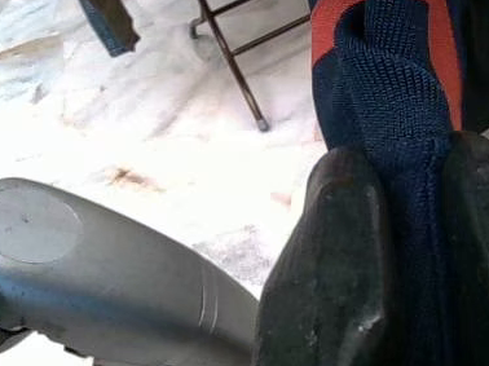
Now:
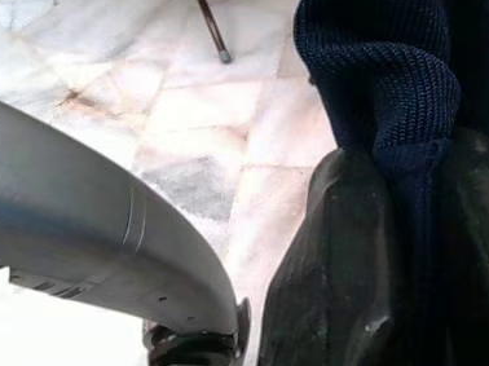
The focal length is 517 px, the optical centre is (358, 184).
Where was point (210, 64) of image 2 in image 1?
[248, 133]
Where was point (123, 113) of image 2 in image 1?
[170, 187]
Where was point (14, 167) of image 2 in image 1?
[100, 261]
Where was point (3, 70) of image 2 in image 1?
[56, 155]
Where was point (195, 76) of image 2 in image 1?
[236, 147]
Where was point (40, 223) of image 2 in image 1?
[124, 313]
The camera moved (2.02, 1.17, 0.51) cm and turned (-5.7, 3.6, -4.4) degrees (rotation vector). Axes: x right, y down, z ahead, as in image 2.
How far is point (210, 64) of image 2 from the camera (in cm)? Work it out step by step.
Same point in image 1: (248, 133)
Lens distortion: small
Without the rotation = (248, 133) rotated by (5.7, -3.6, 4.4) degrees = (218, 69)
Parallax in x = 218 - 210 = 8 px, too small to triangulate
Depth: about 112.8 cm
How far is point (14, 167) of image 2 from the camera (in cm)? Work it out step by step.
Same point in image 1: (100, 261)
Lens distortion: too large to triangulate
Depth: about 27.1 cm
